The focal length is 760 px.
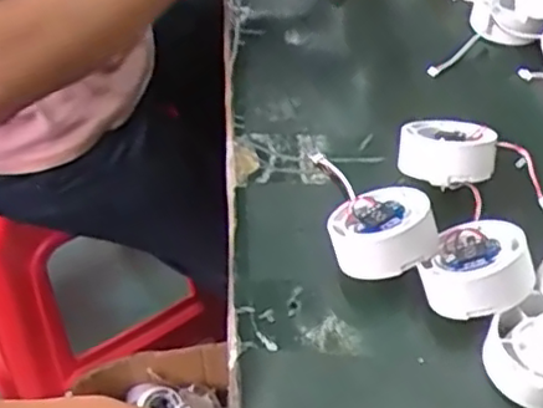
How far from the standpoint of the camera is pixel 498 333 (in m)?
0.367

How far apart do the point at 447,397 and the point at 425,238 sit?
0.079m

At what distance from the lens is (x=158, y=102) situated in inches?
35.44

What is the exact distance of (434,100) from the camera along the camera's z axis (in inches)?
20.67

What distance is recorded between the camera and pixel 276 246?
0.428 m

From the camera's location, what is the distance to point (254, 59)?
56.8 centimetres

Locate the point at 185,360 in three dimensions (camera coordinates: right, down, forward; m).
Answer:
(-0.109, 0.198, 0.967)

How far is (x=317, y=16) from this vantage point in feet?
2.016

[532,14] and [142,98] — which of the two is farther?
[142,98]

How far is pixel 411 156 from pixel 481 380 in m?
0.140

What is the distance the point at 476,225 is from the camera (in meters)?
0.402

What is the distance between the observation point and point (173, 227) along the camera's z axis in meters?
0.857

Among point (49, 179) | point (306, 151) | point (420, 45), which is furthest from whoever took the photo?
point (49, 179)

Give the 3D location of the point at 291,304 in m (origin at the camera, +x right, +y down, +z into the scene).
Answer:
(0.010, 0.053, 0.400)

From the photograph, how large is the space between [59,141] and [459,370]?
0.549 metres

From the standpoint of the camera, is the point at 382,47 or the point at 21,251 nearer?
the point at 382,47

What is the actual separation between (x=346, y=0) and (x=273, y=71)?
4.77 inches

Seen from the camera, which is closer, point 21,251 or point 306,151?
point 306,151

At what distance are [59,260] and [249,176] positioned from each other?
3.262 feet

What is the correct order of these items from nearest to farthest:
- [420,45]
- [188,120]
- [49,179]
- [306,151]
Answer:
[306,151]
[420,45]
[49,179]
[188,120]

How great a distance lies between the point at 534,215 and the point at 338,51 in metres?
0.198

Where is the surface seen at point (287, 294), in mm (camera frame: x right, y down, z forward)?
(9, 48, 407)

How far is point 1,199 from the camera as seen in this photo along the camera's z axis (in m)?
0.845
